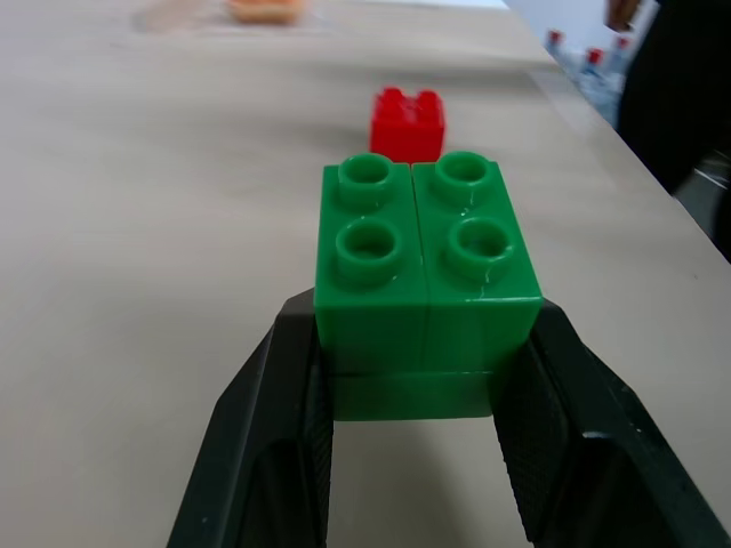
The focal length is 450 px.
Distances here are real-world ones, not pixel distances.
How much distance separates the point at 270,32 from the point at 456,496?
1.352ft

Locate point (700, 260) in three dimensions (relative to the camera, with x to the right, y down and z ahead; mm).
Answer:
(135, -5, 180)

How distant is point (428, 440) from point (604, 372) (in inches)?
1.71

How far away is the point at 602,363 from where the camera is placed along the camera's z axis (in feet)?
0.217

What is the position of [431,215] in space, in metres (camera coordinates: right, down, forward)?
(0.011, -0.010, 0.078)

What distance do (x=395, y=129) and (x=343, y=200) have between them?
0.118m

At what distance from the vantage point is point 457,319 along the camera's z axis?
6.8cm

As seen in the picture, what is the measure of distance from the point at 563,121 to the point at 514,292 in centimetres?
26.2

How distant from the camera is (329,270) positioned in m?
0.071

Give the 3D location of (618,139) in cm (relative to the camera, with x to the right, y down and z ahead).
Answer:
(15.2, -8.0, 26.9)

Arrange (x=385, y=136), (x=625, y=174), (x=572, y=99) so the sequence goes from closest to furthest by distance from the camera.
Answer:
1. (x=385, y=136)
2. (x=625, y=174)
3. (x=572, y=99)

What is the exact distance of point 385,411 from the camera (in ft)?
0.283

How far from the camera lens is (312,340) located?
72 millimetres

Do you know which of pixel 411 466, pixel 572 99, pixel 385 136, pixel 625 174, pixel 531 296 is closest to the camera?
pixel 531 296

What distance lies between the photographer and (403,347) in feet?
0.237

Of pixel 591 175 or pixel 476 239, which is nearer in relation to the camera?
pixel 476 239

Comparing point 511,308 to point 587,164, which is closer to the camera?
point 511,308

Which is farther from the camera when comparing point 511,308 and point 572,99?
point 572,99

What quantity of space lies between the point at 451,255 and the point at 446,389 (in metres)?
0.026

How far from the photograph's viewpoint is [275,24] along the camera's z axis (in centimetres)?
41.8

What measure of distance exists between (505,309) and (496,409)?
0.092ft

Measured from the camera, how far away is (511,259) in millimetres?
69

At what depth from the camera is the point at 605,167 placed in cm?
24.0
